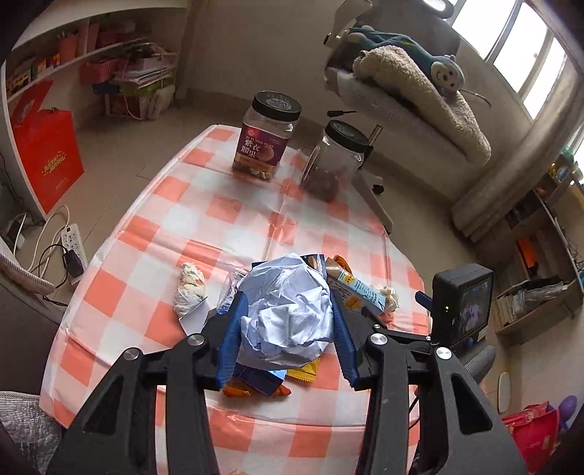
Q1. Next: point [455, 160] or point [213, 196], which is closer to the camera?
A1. Point [213, 196], by the look of it.

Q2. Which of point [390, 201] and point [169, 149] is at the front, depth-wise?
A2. Point [169, 149] is closest.

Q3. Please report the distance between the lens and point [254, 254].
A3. It's 359 mm away.

